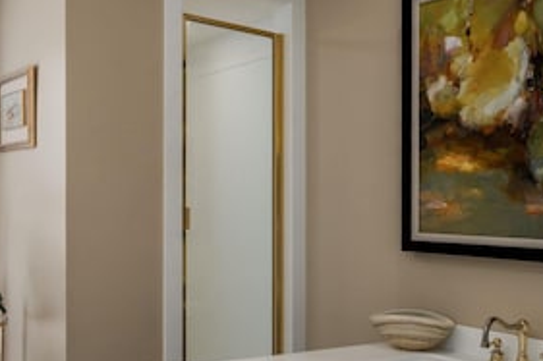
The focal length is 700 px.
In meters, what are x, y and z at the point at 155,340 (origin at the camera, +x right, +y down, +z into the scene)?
(-0.50, 0.69, 2.96)

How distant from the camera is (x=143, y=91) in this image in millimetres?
3015

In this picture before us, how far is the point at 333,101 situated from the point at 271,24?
0.57 metres

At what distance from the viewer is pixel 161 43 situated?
306 cm

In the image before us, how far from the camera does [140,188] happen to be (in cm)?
298

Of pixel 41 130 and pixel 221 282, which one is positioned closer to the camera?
pixel 41 130

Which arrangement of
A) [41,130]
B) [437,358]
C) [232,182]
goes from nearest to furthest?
[437,358] → [41,130] → [232,182]

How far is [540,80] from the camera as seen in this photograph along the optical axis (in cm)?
245

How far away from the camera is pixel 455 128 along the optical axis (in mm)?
2713

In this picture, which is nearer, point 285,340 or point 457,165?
point 457,165

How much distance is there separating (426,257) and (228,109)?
1.44 m

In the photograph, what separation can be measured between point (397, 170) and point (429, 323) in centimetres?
67

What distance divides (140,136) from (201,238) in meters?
0.90

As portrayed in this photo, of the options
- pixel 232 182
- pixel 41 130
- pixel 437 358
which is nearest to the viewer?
pixel 437 358

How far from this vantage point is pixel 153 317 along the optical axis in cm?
296

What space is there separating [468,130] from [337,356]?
3.17ft

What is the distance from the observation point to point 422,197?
2827 millimetres

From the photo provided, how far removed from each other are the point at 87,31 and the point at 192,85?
112cm

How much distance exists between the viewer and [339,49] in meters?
3.31

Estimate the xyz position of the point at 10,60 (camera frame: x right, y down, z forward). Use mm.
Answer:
(-1299, -593, 3456)

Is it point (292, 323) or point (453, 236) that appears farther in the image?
point (292, 323)

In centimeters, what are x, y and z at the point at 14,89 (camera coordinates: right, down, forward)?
(-124, -44, 335)

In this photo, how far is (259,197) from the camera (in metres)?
3.57
